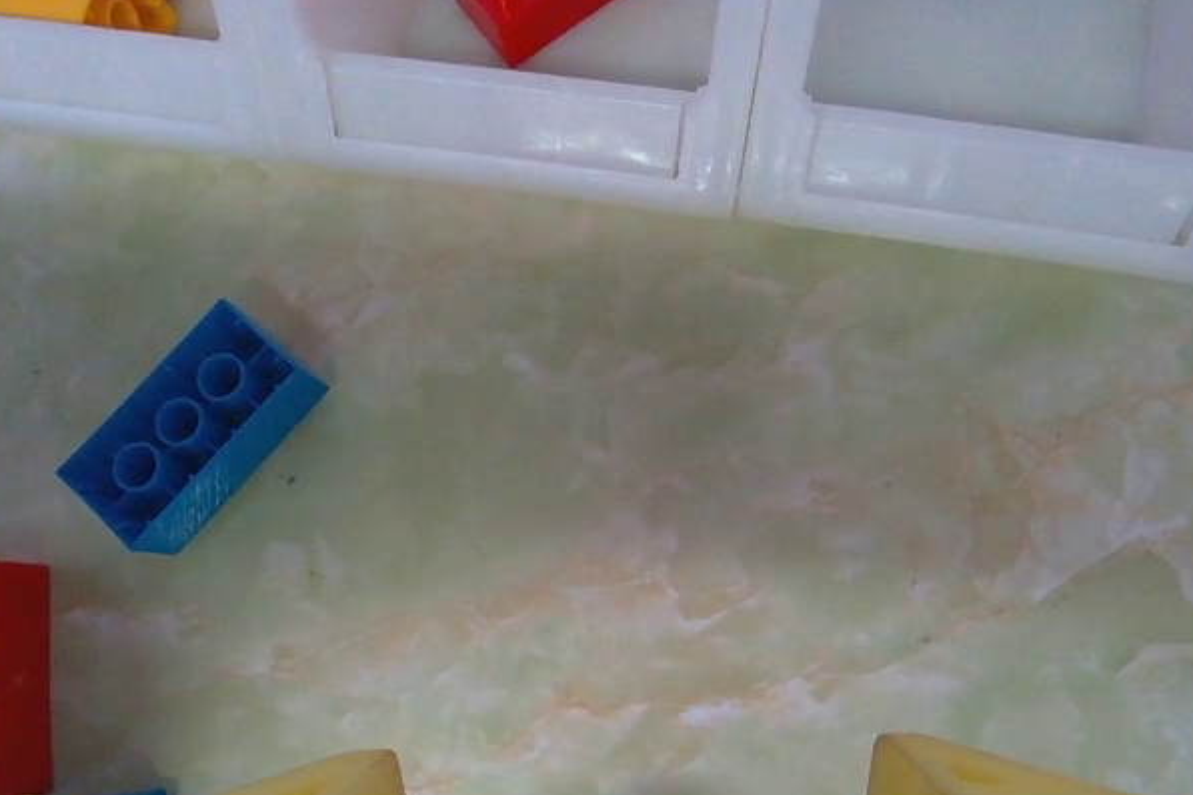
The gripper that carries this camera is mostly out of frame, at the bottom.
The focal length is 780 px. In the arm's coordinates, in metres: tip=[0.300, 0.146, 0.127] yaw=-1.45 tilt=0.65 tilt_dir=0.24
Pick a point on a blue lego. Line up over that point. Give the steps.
Blue lego: pixel (229, 393)
Going straight down, the gripper lands at: (673, 701)
Gap right in the picture ≈ -0.118 m
Gap up in the picture ≈ 0.085 m
Picture right, in the arm's axes = (cos(yaw), sin(yaw)) = (cos(-1.45), sin(-1.45)) = (0.121, -0.993)
Picture up, in the arm's axes = (-sin(yaw), cos(yaw)) = (0.993, 0.121)
Move = gap right × picture right + gap up × picture up = -0.118 × (0.121, -0.993) + 0.085 × (0.993, 0.121) = (0.070, 0.127) m
Goal = tip + move = (0.300, 0.146) + (0.070, 0.127) = (0.370, 0.273) m
Length of the move = √(0.070² + 0.127²) = 0.145 m
Lined up before the move (within 0.02 m)? 0.145 ≥ 0.02, so no
